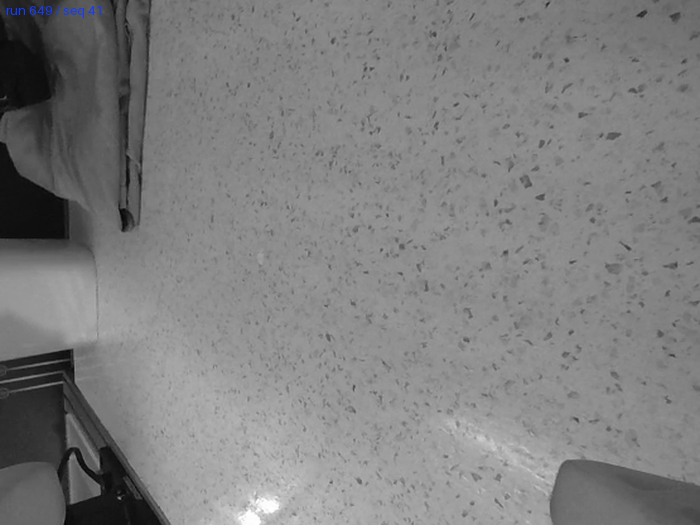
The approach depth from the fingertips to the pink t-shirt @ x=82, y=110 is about 399 millimetres.
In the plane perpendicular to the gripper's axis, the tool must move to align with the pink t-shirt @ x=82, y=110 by 195 millimetres to the left and 34 millimetres up.
